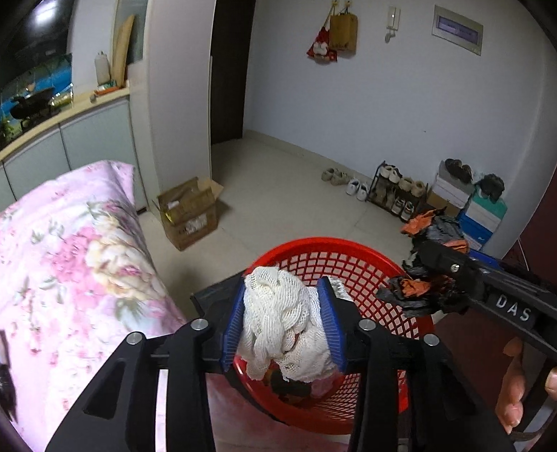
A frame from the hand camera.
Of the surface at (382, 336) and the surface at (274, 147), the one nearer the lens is the surface at (382, 336).
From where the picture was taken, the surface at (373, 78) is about 126 centimeters away.
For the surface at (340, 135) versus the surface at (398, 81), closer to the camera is the surface at (398, 81).
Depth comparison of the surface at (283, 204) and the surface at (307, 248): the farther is the surface at (283, 204).
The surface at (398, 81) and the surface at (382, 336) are 174 centimeters apart.
